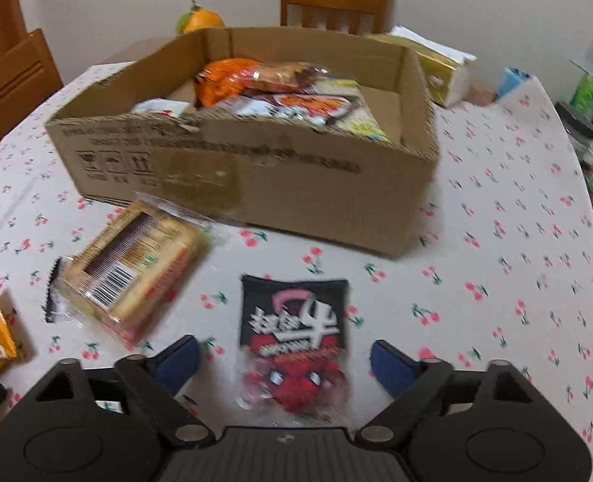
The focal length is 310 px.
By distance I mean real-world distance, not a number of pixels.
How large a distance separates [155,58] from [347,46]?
0.206 meters

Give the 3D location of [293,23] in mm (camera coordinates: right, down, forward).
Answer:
(-4, -821, 975)

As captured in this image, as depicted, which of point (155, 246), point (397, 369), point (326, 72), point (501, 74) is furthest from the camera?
point (501, 74)

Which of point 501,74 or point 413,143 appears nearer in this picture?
point 413,143

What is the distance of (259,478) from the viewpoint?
0.039 meters

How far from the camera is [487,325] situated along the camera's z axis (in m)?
0.166

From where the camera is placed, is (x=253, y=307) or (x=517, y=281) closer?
(x=253, y=307)

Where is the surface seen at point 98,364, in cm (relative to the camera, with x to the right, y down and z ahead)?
(-11.0, 6.6, 13.9)

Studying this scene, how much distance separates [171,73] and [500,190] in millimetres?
356

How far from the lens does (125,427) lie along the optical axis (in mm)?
48

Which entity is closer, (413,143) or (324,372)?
(324,372)

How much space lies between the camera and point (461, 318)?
0.554ft

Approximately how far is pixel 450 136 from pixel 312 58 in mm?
180

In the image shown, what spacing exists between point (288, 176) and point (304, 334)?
79mm

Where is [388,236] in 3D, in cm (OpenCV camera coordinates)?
(5.3, -0.3, 17.6)

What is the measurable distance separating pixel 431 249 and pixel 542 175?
230 mm

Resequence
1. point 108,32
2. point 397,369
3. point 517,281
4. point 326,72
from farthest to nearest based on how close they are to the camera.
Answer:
point 108,32 → point 326,72 → point 517,281 → point 397,369

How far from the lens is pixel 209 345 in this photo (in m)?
0.153

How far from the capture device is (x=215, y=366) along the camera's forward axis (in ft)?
0.480

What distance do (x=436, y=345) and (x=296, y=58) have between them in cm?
33.4

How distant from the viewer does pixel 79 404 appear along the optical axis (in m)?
0.050

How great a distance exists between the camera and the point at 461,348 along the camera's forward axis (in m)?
0.156

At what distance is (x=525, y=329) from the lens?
0.164 metres
